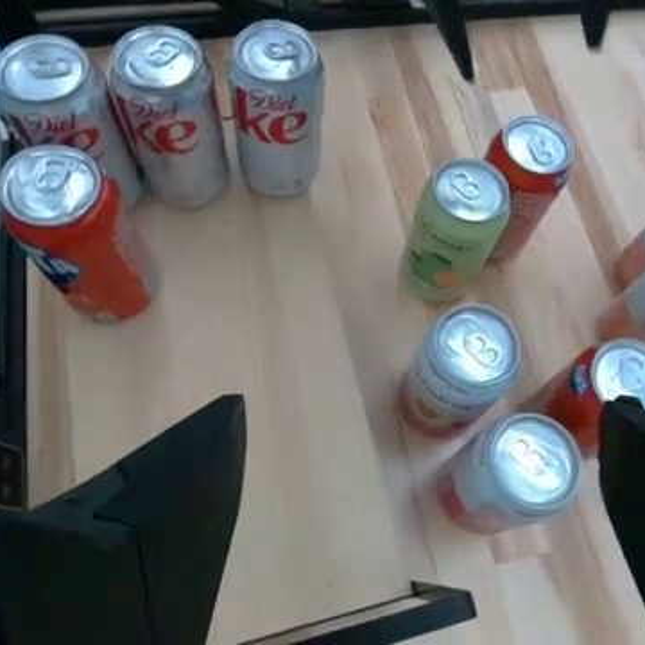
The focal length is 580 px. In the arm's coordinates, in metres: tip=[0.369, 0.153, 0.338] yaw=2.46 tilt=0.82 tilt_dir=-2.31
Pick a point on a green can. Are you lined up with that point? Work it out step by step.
Green can: at (463, 205)
Spot straight below the gripper: (363, 556)
Gap right in the image ~ 0.064 m
Gap up in the image ~ 0.223 m
Image right, in the arm's axes = (cos(yaw), sin(yaw)) = (cos(2.46), sin(2.46)) = (-0.777, 0.630)
Image up, in the arm's axes = (-sin(yaw), cos(yaw)) = (-0.630, -0.777)
Move = gap right * image right + gap up * image up = 0.064 * (-0.777, 0.630) + 0.223 * (-0.630, -0.777) = (-0.190, -0.133) m
New position = tip + move = (0.369, 0.153) + (-0.190, -0.133) = (0.179, 0.020) m
Length of the move = sqrt((-0.190)**2 + (-0.133)**2) = 0.232 m
Lined up (within 0.02 m)? 0.232 >= 0.02, so no
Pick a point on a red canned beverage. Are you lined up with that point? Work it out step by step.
Red canned beverage: at (68, 224)
Spot straight below the gripper: (363, 556)
Gap right in the image ~ -0.173 m
Gap up in the image ~ 0.161 m
Image right, in the arm's axes = (cos(yaw), sin(yaw)) = (cos(2.46), sin(2.46)) = (-0.777, 0.630)
Image up, in the arm's axes = (-sin(yaw), cos(yaw)) = (-0.630, -0.777)
Move = gap right * image right + gap up * image up = -0.173 * (-0.777, 0.630) + 0.161 * (-0.630, -0.777) = (0.033, -0.234) m
New position = tip + move = (0.369, 0.153) + (0.033, -0.234) = (0.402, -0.081) m
Length of the move = sqrt(0.033**2 + (-0.234)**2) = 0.236 m
Lined up (within 0.02 m)? 0.236 >= 0.02, so no
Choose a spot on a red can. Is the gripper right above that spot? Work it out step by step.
Red can: at (531, 146)
Spot straight below the gripper: (363, 556)
Gap right in the image ~ 0.120 m
Gap up in the image ~ 0.281 m
Image right, in the arm's axes = (cos(yaw), sin(yaw)) = (cos(2.46), sin(2.46)) = (-0.777, 0.630)
Image up, in the arm's axes = (-sin(yaw), cos(yaw)) = (-0.630, -0.777)
Move = gap right * image right + gap up * image up = 0.120 * (-0.777, 0.630) + 0.281 * (-0.630, -0.777) = (-0.270, -0.143) m
New position = tip + move = (0.369, 0.153) + (-0.270, -0.143) = (0.099, 0.010) m
Length of the move = sqrt((-0.270)**2 + (-0.143)**2) = 0.306 m
Lined up (within 0.02 m)? 0.306 >= 0.02, so no
